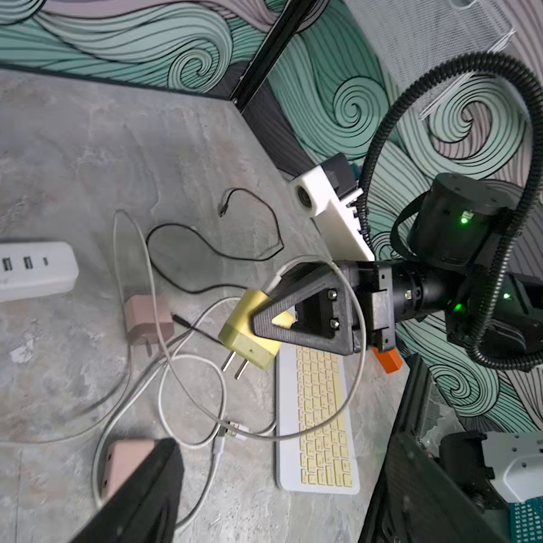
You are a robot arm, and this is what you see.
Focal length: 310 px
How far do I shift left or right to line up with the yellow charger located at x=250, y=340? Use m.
Left 0.025 m
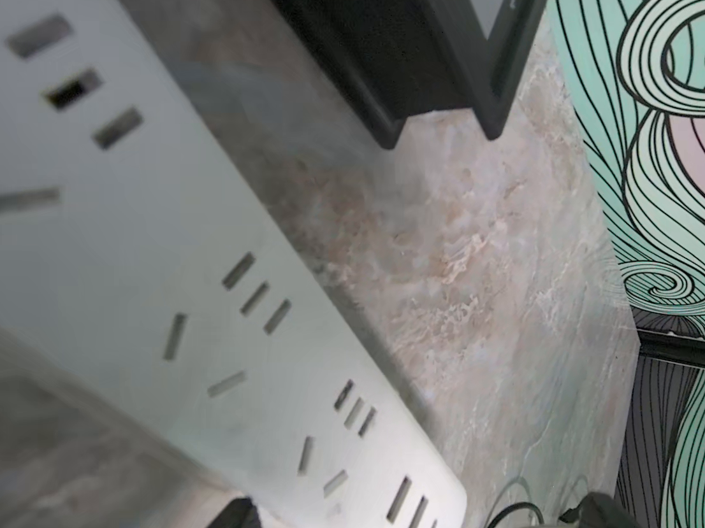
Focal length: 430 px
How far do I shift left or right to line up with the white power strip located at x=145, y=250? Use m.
Left 0.048 m
